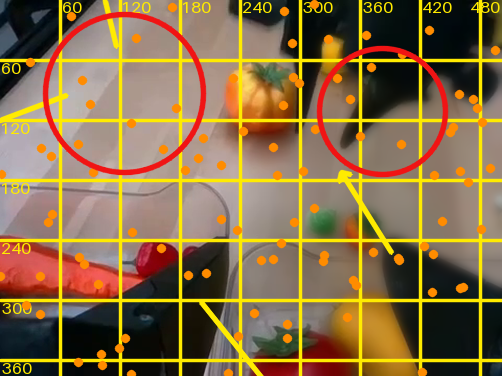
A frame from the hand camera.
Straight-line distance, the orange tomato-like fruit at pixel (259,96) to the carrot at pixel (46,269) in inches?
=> 9.3 inches.
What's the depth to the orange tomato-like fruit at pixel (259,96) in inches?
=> 13.6 inches.
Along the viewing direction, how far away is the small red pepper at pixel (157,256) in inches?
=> 10.9 inches.
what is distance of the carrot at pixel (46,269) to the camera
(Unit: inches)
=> 10.4 inches.
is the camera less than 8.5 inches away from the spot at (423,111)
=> Nope.
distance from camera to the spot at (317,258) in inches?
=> 12.0 inches.
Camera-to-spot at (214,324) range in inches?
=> 3.5 inches.
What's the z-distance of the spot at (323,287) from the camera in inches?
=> 11.4 inches.
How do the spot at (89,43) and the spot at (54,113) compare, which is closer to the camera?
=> The spot at (54,113).
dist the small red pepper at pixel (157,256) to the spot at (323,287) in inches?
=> 5.6 inches.
